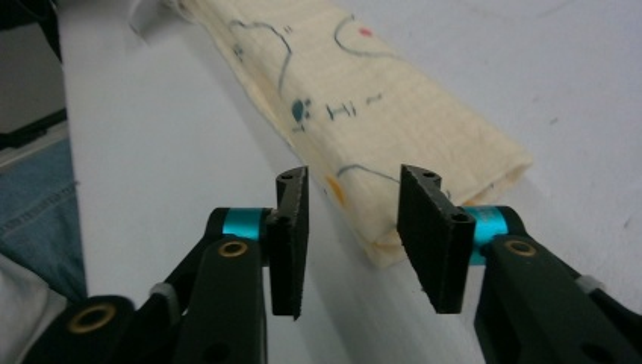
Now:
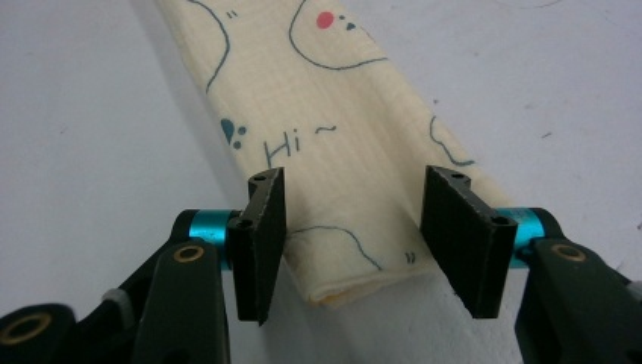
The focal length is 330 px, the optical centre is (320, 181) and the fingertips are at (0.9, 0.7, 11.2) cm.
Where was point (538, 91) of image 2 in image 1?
[543, 86]
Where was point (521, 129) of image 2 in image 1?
[531, 119]
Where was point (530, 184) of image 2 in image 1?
[542, 164]
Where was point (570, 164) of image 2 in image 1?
[576, 144]
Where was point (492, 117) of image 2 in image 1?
[504, 111]
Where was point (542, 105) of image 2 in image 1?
[548, 97]
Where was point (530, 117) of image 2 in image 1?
[538, 108]
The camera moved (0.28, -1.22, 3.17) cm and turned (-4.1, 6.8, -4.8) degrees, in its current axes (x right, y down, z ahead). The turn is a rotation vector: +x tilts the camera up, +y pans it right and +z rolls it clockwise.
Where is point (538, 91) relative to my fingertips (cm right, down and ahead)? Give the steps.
Match in image 1: (543, 86)
Lens distortion: small
With the camera's turn undone = (543, 86) rotated by (4.1, -6.8, 4.8) degrees = (501, 84)
Shift in x = 501 − 538 = -37 px
Pixels from centre = 501 − 320 = 181 px
Depth = (focal length × move right − pixels from centre × move ahead) / shift = (330 × 0.28 − 181 × 3.17) / (-37) = (92.4 − 573.77) / (-37) = -481.37 / (-37) = 13.0 cm
Right of the camera = (x − centre x) × depth / focal length = (538 − 320) × 13.0 / 330 = 8.6 cm
Down from the camera = (y − centre y) × depth / focal length = (91 − 181) × 13.0 / 330 = -3.5 cm
From the fingertips = (right, down, depth) − fingertips = (8.6, -3.5, 13.0) − (0.9, 0.7, 11.2) = (7.7, -4.2, 1.8) cm
If I closed now, would that point be between the fingertips? no
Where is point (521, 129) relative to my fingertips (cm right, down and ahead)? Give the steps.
Match in image 1: (531, 119)
Lens distortion: small
With the camera's turn undone = (531, 119) rotated by (4.1, -6.8, 4.8) degrees = (487, 115)
Shift in x = 487 − 521 = -34 px
Pixels from centre = 487 − 320 = 167 px
Depth = (focal length × move right − pixels from centre × move ahead) / shift = (330 × 0.28 − 167 × 3.17) / (-34) = (92.4 − 529.39) / (-34) = -436.99 / (-34) = 12.9 cm
Right of the camera = (x − centre x) × depth / focal length = (521 − 320) × 12.9 / 330 = 7.9 cm
Down from the camera = (y − centre y) × depth / focal length = (129 − 181) × 12.9 / 330 = -2.0 cm
From the fingertips = (right, down, depth) − fingertips = (7.9, -2.0, 12.9) − (0.9, 0.7, 11.2) = (7.0, -2.7, 1.7) cm
If I closed now, would that point be between the fingertips? no
